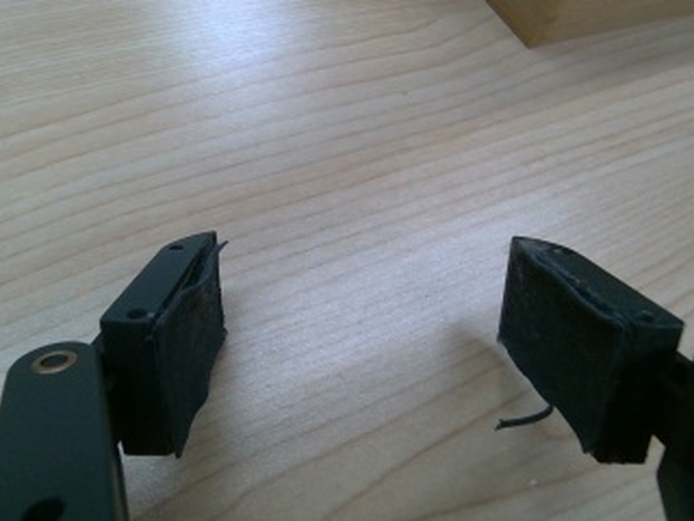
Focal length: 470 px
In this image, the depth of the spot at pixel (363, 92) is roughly 15 centimeters.
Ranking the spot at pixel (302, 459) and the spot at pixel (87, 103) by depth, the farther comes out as the spot at pixel (87, 103).
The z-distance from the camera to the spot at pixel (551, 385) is 8 centimeters.
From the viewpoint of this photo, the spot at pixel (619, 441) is 7 centimeters away.
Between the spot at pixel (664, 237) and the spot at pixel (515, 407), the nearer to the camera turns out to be the spot at pixel (515, 407).
